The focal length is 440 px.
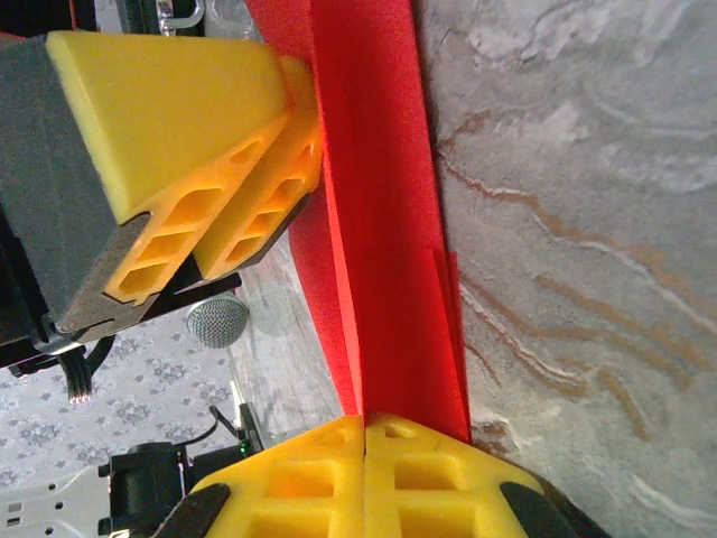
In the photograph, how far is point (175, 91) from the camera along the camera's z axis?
77 mm

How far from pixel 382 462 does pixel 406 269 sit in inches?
1.39

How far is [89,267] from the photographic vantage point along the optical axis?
0.081m

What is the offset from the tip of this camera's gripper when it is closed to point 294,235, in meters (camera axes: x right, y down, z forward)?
(-0.024, -0.047, 0.058)

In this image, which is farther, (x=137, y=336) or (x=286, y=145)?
(x=137, y=336)

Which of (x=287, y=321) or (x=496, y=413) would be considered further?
(x=287, y=321)

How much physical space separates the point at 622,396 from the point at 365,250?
0.053 m

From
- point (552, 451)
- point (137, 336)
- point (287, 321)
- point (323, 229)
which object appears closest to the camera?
point (552, 451)

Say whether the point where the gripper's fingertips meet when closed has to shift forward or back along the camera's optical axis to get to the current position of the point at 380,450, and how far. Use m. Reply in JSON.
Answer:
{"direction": "back", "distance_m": 0.020}

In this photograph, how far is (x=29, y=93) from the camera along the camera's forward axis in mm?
77

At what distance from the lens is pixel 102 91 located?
0.239 feet

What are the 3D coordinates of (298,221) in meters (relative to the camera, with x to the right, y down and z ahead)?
(-0.020, -0.016, 0.144)

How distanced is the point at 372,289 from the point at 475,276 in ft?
0.077

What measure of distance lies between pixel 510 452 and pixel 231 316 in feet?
1.083

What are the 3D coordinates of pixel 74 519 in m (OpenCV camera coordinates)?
(-0.240, 0.210, 0.364)

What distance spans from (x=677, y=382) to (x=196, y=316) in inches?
14.43

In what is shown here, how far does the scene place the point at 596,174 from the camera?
5.1 centimetres

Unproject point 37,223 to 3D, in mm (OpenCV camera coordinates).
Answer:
(-63, -9, 85)

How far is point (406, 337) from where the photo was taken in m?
0.088

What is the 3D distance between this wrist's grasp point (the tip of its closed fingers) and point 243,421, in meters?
0.482

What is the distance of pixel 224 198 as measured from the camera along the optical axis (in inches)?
3.63

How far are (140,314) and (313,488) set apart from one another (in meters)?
0.067

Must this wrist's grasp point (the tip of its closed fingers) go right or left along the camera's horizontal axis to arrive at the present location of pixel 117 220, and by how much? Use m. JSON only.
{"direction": "left", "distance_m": 0.043}

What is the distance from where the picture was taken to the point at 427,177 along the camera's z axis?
0.081 m

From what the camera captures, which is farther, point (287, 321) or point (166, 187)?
point (287, 321)

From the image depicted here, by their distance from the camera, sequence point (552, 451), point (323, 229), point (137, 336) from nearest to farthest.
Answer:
point (552, 451) → point (323, 229) → point (137, 336)

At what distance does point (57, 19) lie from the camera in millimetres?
133
